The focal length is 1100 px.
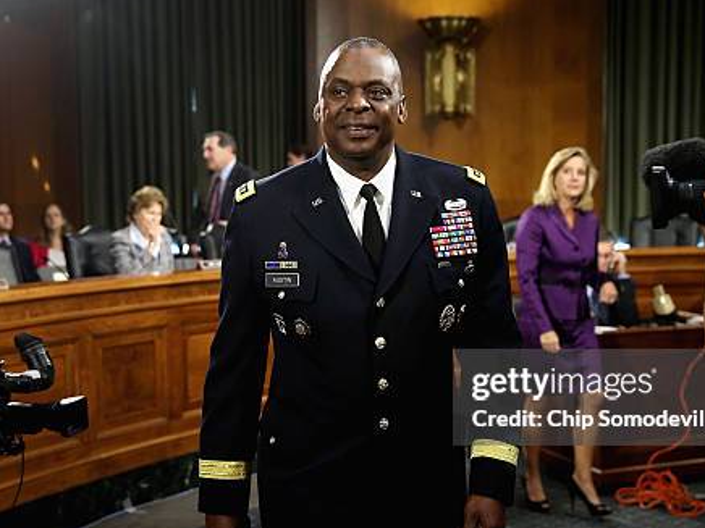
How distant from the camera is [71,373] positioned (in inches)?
161

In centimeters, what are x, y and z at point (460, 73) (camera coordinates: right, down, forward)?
(79, -140, 810)

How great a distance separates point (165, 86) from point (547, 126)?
2.85 m

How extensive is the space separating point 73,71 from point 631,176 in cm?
434

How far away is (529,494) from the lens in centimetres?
418

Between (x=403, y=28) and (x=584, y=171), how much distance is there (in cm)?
428

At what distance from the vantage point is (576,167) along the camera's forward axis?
4051mm

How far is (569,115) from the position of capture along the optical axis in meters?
8.35

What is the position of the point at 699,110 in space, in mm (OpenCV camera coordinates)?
(2760, -1222, 8773)

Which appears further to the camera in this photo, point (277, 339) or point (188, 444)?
point (188, 444)

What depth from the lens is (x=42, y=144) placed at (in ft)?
26.5

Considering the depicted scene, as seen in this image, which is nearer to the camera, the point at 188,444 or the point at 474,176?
the point at 474,176

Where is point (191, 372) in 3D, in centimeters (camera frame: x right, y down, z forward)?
(-68, 46, 463)

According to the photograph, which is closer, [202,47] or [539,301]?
[539,301]

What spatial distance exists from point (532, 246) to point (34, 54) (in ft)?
16.8

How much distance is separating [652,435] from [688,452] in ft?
0.77

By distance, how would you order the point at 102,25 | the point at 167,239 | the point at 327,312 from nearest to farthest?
the point at 327,312, the point at 167,239, the point at 102,25

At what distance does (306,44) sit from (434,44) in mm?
954

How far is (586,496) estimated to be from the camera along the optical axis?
4122mm

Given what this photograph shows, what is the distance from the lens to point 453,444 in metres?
1.86

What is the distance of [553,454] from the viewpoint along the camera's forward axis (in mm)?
4678

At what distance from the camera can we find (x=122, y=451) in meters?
4.33

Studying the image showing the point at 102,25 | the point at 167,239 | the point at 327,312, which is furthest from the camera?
the point at 102,25
